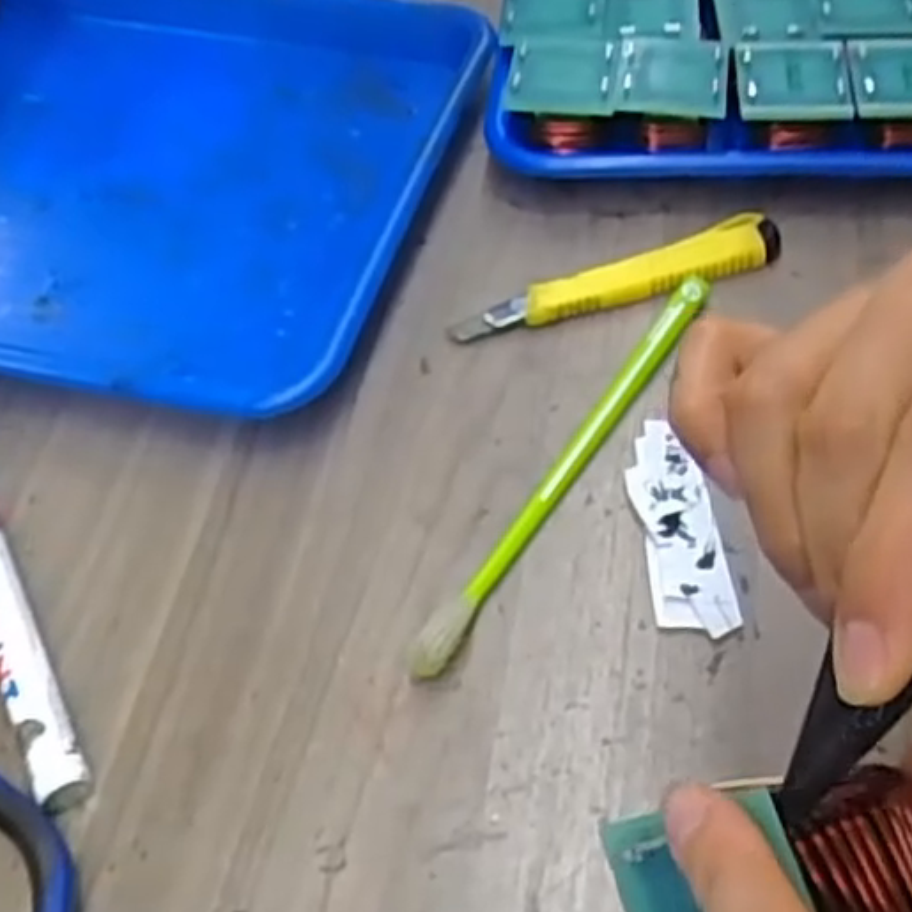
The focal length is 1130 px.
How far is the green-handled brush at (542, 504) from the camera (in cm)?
40.1
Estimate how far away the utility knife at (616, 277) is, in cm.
45.8
